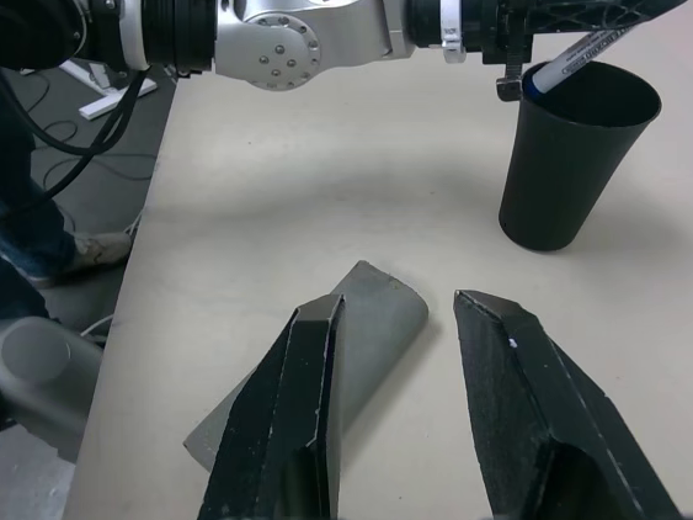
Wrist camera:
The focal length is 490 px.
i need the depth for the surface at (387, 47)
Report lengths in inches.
The depth is 11.0 in.
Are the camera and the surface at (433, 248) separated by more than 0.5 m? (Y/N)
N
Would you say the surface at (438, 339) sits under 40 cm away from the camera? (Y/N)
Y
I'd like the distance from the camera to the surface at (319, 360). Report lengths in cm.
Estimated at 7.1 cm.
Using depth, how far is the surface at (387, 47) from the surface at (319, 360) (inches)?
approx 9.8 in
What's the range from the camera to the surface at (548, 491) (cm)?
It's 6.4 cm away.
